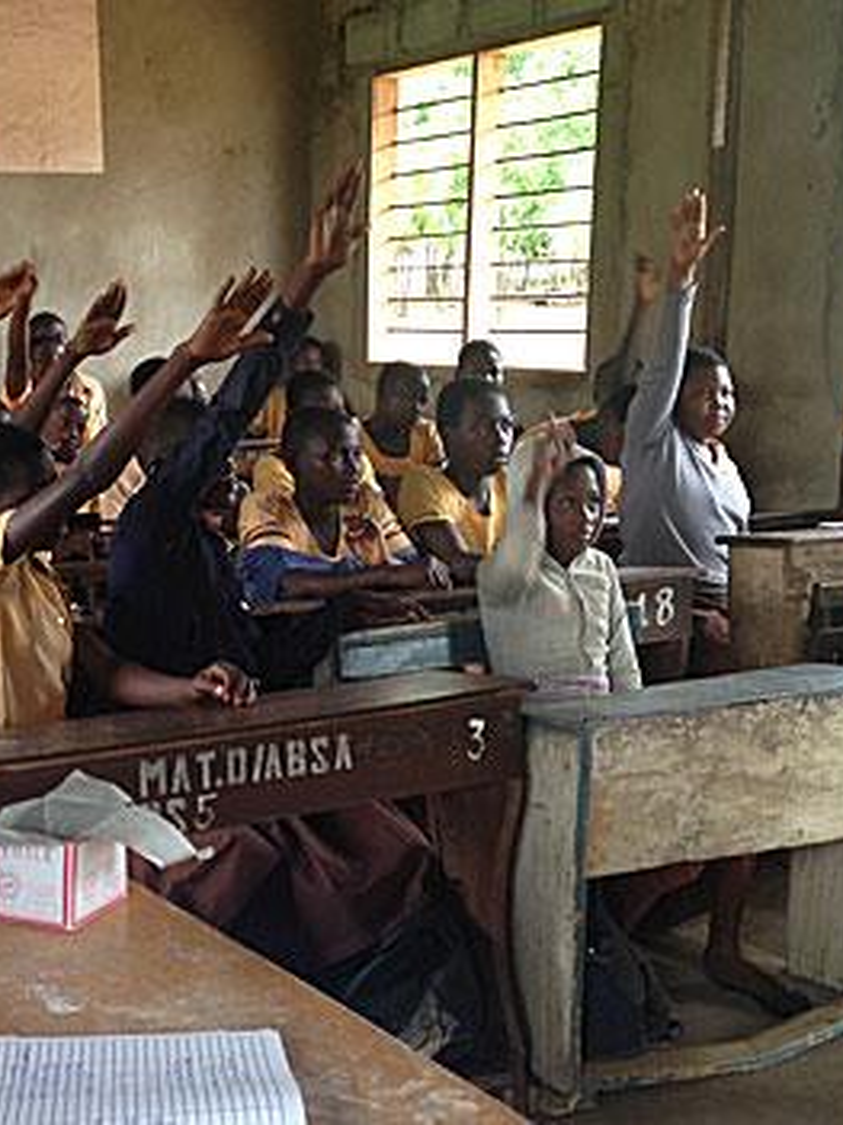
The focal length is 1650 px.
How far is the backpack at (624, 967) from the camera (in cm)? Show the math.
Edge pixels: (601, 887), (601, 1057)
True size ≈ 34.1 cm
Apparent size = 1057 - 887 = 170 px
Depth = focal length * true size / apparent size = 1650 * 34.1 / 170 = 331.0 cm
